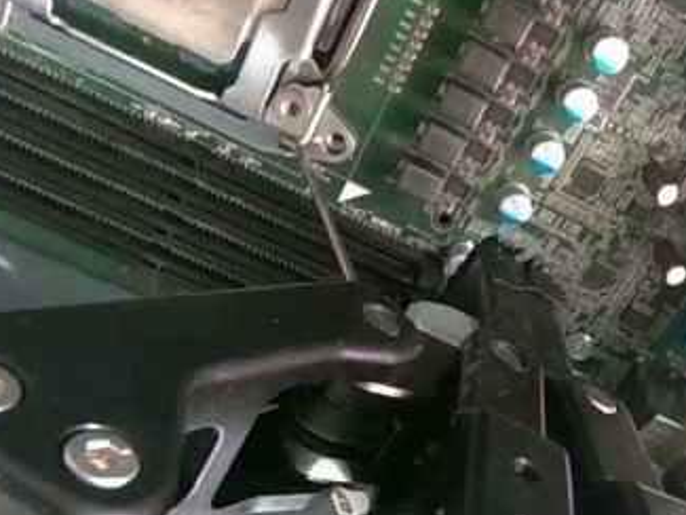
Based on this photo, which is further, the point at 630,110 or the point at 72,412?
the point at 630,110

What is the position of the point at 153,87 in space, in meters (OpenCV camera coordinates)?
(-0.043, -0.039, 0.205)

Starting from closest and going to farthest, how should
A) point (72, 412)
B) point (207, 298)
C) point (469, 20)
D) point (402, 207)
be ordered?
point (72, 412), point (207, 298), point (469, 20), point (402, 207)

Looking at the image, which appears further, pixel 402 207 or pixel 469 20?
pixel 402 207

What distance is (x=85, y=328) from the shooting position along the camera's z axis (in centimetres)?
8.5

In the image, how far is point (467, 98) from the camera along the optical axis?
19.1cm

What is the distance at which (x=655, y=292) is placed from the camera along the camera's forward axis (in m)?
0.213

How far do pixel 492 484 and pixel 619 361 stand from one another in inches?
6.07

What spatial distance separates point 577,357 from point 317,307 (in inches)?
5.32

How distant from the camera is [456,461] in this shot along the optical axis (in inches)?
3.55

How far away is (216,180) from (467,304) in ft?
0.296

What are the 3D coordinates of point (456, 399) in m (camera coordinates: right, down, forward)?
(0.015, 0.019, 0.111)

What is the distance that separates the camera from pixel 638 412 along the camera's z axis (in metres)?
0.210

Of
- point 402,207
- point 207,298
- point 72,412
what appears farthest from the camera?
point 402,207

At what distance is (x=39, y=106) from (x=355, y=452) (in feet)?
0.454

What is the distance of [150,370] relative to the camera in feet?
0.273

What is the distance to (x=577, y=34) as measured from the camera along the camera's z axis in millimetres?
189

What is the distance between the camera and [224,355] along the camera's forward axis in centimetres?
9.0

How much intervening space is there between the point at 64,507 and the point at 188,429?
0.022 metres

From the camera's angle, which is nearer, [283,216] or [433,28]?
[433,28]

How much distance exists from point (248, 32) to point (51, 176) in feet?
0.210

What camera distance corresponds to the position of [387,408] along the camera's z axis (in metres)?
0.107

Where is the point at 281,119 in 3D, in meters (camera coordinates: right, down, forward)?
(-0.013, -0.031, 0.199)
